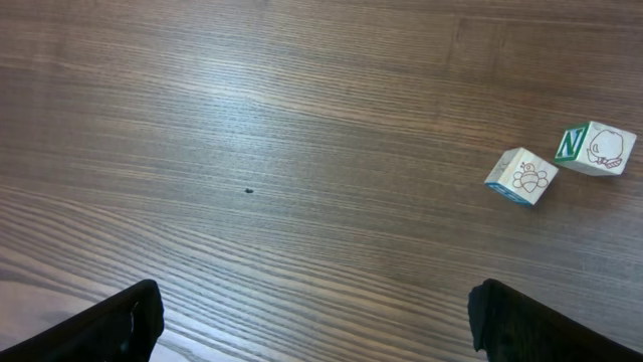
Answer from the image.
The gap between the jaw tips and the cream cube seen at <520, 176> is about 20 centimeters.
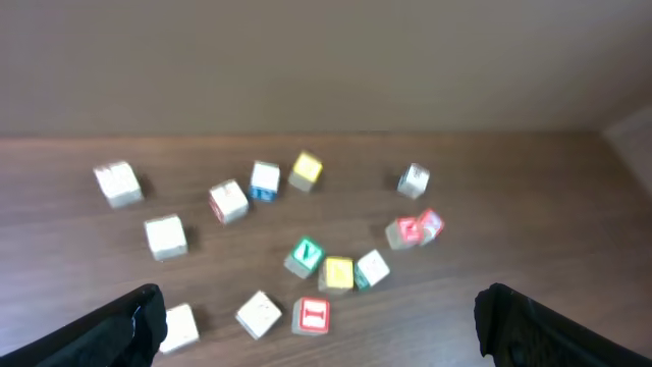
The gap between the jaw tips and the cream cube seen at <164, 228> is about 28 centimeters.
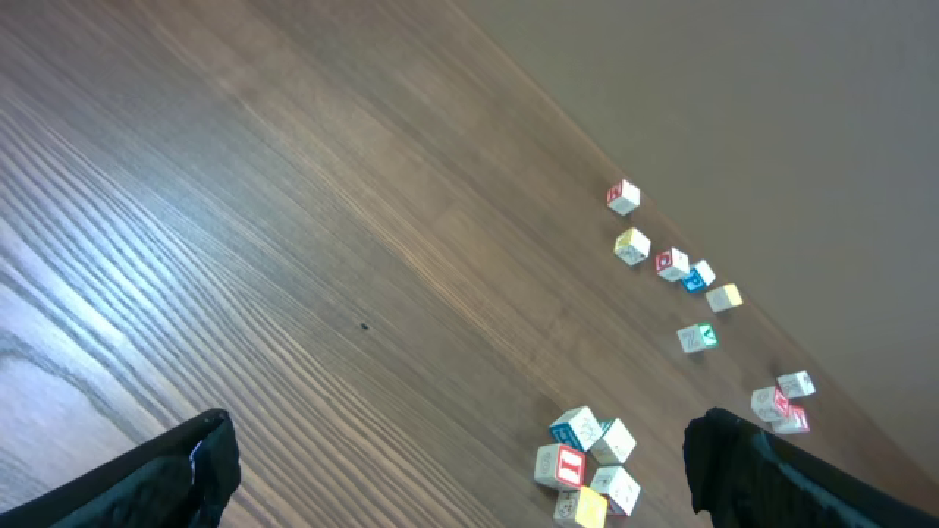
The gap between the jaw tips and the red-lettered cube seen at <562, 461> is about 34 centimeters.
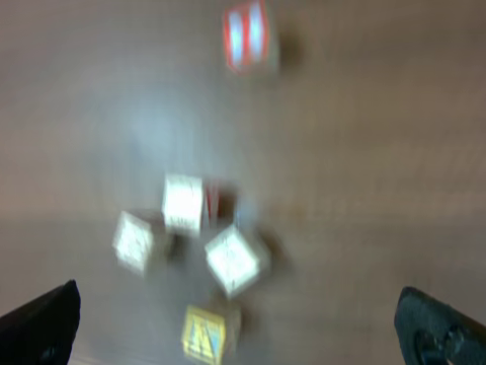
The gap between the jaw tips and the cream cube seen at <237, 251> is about 13 centimeters.
